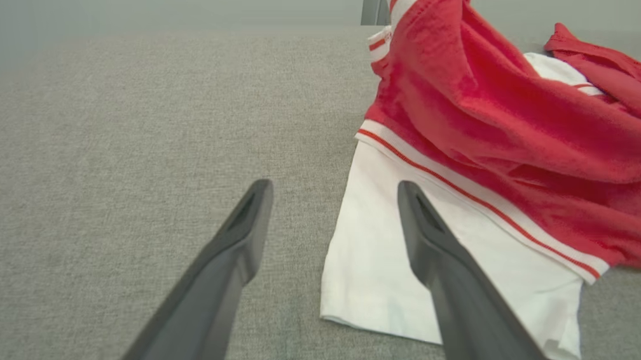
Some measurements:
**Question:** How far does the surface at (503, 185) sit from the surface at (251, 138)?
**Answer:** 16.8 centimetres

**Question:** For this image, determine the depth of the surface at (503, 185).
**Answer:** 18.2 centimetres

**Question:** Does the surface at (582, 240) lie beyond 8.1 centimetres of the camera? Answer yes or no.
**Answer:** Yes

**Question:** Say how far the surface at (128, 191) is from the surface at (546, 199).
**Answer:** 24.6 centimetres

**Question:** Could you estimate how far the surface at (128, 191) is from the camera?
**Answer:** 19.4 centimetres

